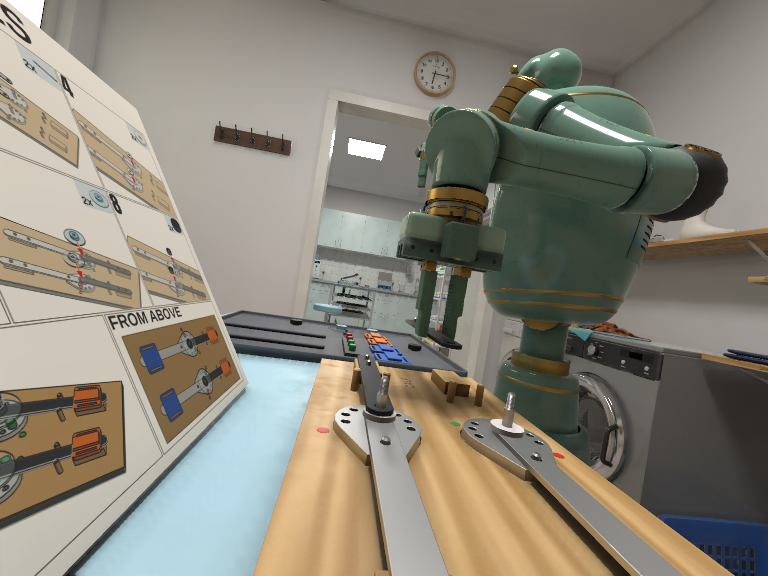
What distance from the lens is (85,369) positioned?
161 mm

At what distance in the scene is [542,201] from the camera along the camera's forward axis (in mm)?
636

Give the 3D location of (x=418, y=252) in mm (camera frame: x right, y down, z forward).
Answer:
(36, -38, 351)

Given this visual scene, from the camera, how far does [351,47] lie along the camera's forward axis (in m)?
2.318

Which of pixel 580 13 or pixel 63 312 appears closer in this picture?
pixel 63 312

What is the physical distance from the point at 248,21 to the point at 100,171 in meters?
2.732

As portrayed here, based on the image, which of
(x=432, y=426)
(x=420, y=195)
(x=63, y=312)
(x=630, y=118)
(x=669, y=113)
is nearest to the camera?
(x=63, y=312)

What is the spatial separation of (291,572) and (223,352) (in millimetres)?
233

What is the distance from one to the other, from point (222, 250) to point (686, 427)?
8.306 ft

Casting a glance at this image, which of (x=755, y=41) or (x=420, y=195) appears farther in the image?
(x=420, y=195)

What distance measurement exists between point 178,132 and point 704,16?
326.5 centimetres

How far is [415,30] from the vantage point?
7.771 feet

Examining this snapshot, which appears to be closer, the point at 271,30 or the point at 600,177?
the point at 600,177

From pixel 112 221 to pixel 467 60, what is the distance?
2831 millimetres

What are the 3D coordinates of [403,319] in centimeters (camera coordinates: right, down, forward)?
(36.9, 59.6, 628.2)

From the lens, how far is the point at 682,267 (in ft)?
5.941

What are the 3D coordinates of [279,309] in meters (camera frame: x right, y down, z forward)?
(-0.719, 0.148, 2.284)

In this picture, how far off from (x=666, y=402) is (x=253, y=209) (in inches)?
93.48

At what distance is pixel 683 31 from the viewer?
203.4 cm

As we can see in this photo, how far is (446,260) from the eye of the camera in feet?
1.164

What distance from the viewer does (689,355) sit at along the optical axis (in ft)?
3.930

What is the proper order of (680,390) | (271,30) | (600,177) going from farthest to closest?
(271,30) → (680,390) → (600,177)

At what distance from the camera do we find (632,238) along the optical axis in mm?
630
